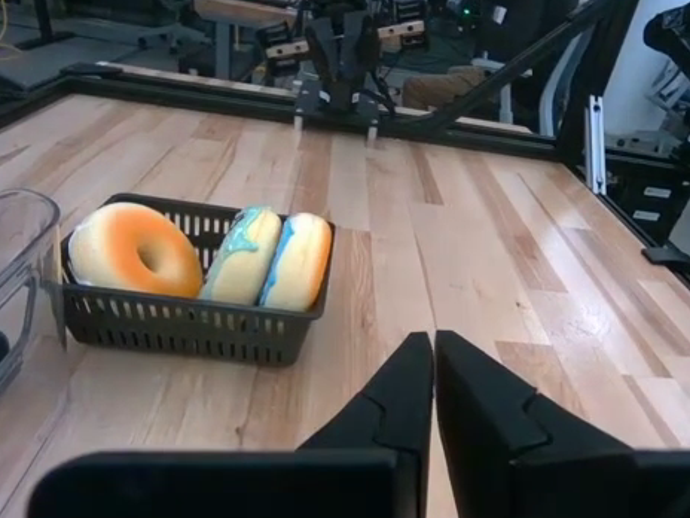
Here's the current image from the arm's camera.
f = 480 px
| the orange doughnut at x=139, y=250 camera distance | 31.6 centimeters |
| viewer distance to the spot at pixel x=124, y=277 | 29.4 centimeters |
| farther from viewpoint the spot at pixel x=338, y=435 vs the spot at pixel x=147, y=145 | The spot at pixel x=147, y=145 |
